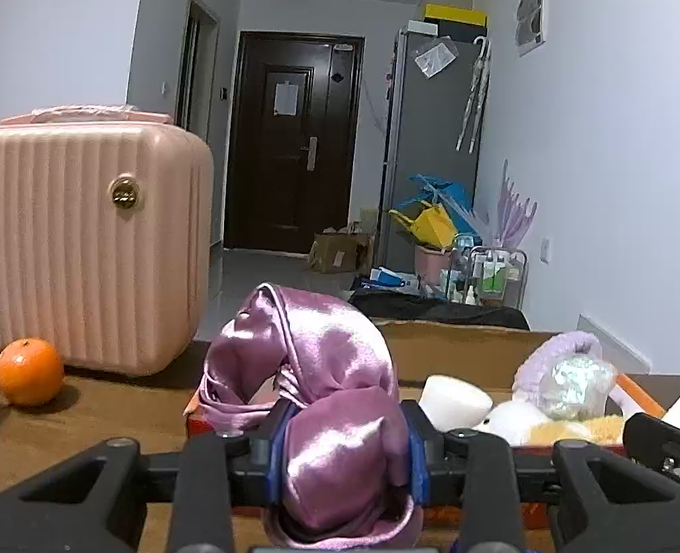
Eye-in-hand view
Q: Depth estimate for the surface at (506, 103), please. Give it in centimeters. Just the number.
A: 242.3
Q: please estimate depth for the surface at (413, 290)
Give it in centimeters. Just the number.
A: 275.3
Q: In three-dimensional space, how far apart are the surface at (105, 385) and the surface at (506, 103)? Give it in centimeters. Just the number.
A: 248.1
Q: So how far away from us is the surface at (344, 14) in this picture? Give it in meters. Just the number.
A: 4.303
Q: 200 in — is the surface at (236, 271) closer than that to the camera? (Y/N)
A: Y
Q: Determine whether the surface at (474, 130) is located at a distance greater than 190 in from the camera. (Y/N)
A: N
